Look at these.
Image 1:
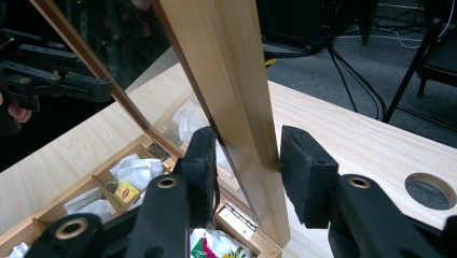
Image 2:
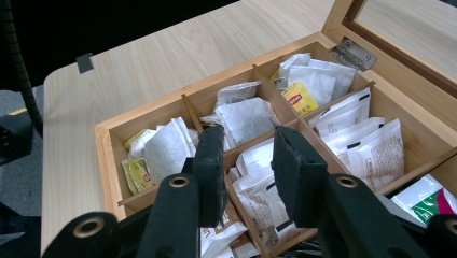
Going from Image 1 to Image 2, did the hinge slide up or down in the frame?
up
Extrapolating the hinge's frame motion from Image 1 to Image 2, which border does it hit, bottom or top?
top
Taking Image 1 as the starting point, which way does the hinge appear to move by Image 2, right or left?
right
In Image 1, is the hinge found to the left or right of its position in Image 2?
left
